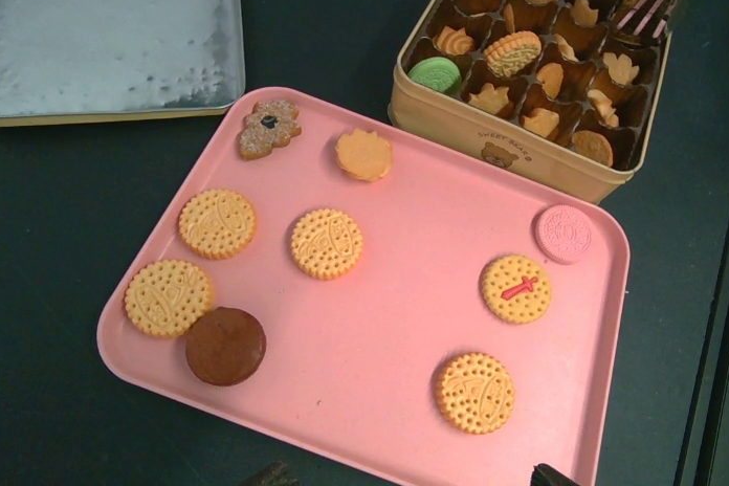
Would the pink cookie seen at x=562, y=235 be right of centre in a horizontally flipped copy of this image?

No.

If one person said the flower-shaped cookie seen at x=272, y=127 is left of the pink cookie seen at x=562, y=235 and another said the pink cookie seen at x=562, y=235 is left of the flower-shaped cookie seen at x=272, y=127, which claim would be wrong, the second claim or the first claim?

The second claim.

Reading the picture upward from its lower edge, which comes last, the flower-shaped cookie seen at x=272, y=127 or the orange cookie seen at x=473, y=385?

The flower-shaped cookie.

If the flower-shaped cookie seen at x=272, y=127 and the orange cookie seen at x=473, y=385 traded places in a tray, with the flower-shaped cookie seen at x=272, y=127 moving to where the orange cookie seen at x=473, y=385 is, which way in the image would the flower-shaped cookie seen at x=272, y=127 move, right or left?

Right.

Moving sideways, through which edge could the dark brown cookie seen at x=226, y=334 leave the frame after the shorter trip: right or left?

Left.

